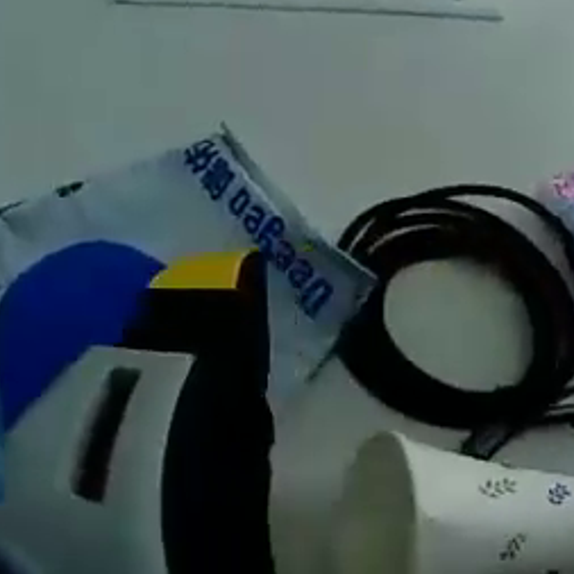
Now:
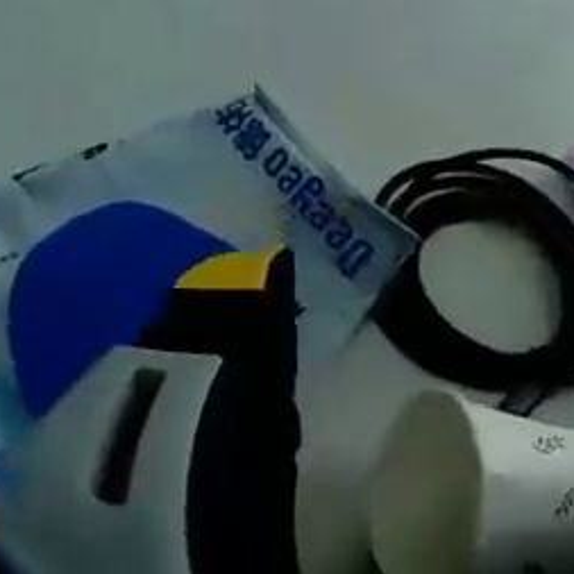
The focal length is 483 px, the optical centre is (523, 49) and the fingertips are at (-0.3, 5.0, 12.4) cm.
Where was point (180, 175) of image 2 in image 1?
[150, 214]
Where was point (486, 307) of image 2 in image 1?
[453, 345]
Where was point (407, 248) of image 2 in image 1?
[365, 288]
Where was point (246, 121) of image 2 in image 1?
[212, 161]
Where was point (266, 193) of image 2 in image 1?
[232, 232]
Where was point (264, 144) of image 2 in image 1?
[228, 184]
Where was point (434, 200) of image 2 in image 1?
[400, 238]
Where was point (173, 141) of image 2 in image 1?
[144, 181]
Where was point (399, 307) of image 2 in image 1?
[361, 345]
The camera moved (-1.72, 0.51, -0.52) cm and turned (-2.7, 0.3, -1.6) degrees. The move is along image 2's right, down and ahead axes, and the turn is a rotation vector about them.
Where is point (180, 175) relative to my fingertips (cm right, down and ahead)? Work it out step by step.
Same point in image 1: (150, 214)
Lens distortion: too large to triangulate
Depth by eye ≈ 14.6 cm
Right of the camera ≈ -13.2 cm
Down from the camera ≈ 4.9 cm
From the fingertips = (right, down, depth) − fingertips = (-13.2, 4.9, 14.6) − (-0.3, 5.0, 12.4) = (-12.9, -0.1, 2.2) cm
Between the fingers? no
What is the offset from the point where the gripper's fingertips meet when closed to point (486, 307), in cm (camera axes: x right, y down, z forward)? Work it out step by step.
Same point in image 1: (453, 345)
Lens distortion: too large to triangulate
Depth by eye ≈ 18.0 cm
Right of the camera ≈ -1.5 cm
Down from the camera ≈ 10.8 cm
From the fingertips = (right, down, depth) − fingertips = (-1.5, 10.8, 18.0) − (-0.3, 5.0, 12.4) = (-1.2, 5.8, 5.6) cm
Between the fingers? no
